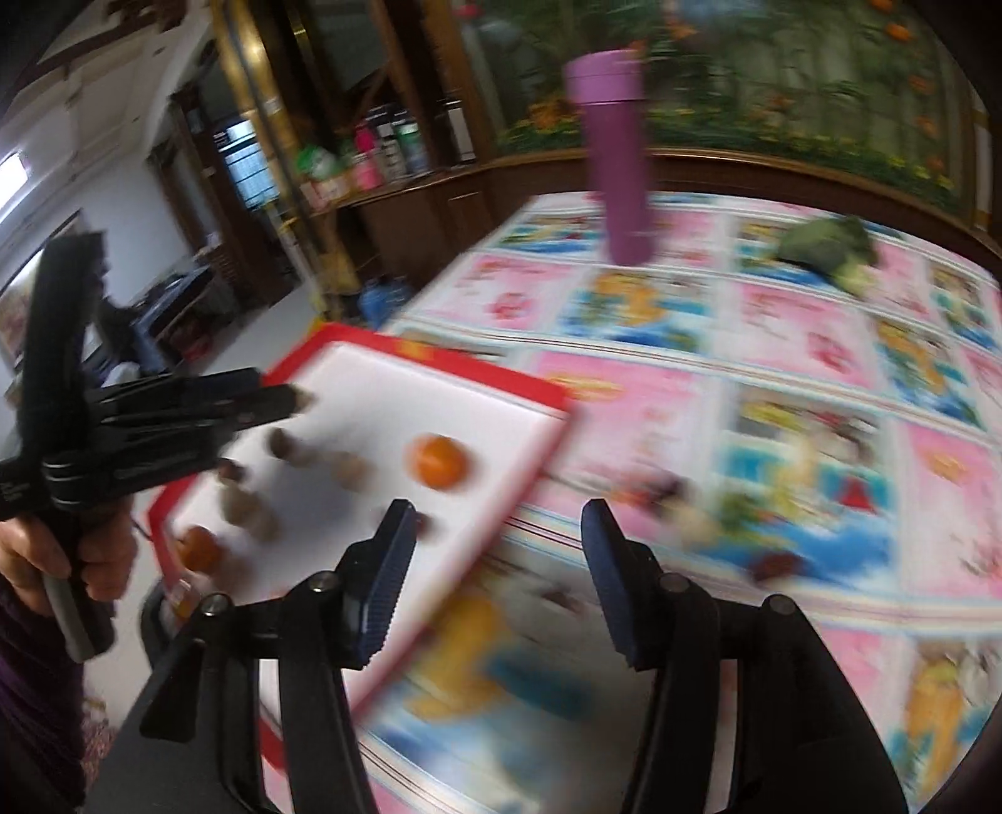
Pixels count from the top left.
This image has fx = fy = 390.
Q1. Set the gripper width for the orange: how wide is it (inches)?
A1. 1.4 inches wide.

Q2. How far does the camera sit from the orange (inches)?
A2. 8.1 inches or so.

